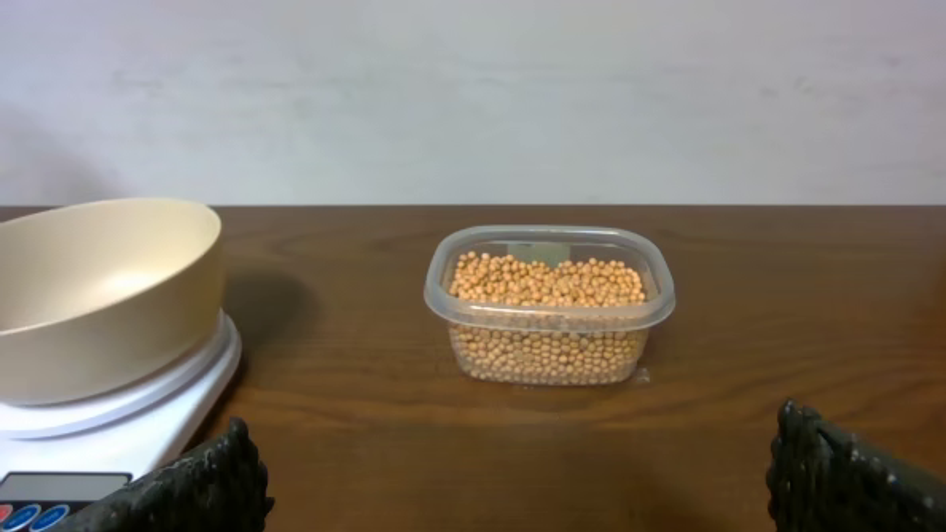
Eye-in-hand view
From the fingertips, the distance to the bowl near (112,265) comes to 40.2 cm.
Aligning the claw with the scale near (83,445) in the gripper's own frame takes 23.4 cm left and 12.8 cm down.
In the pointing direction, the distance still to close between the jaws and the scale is 14.7 cm.
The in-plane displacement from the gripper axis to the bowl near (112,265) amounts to 28.8 cm left and 7.2 cm down.
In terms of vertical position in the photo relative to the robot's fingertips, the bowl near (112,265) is further up.
